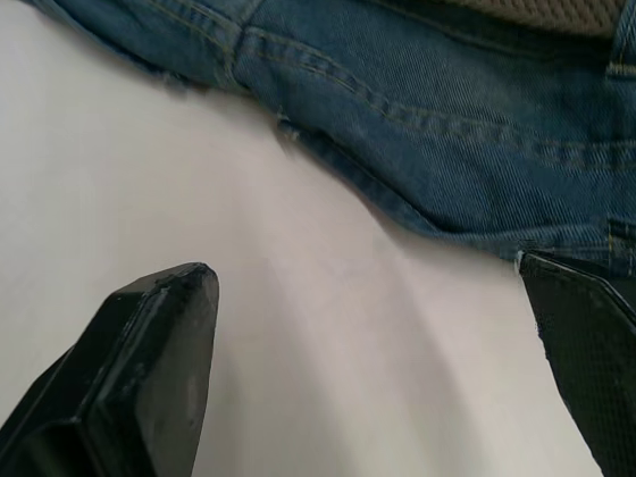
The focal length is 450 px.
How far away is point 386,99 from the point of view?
176 millimetres

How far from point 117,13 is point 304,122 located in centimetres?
10.9

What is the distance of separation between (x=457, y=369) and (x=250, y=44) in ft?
0.511

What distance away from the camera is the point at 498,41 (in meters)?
0.168

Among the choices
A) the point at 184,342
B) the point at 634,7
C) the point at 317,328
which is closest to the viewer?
the point at 184,342

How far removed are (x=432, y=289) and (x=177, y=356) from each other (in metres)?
0.126

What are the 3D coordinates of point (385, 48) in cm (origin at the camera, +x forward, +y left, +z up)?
(18.1, -2.8, 7.8)

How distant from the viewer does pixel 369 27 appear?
7.22 inches

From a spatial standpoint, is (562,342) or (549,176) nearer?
(562,342)

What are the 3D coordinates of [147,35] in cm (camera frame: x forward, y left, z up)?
(21.1, 8.1, 9.6)

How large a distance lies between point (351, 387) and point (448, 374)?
0.119ft

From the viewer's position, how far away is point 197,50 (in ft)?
0.666

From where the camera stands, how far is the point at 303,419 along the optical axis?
162 millimetres

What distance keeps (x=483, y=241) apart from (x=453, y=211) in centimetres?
1.5

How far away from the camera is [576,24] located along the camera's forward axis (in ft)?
0.465

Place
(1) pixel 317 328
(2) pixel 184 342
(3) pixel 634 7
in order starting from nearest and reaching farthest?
(2) pixel 184 342, (3) pixel 634 7, (1) pixel 317 328

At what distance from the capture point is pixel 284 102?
0.193m

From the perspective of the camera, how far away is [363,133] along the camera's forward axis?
0.578 ft

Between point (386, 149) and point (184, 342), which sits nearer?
point (184, 342)

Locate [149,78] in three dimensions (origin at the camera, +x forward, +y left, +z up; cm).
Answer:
(23.3, 8.8, 8.3)

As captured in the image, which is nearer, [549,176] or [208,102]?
[549,176]

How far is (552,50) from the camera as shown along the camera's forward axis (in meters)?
0.159
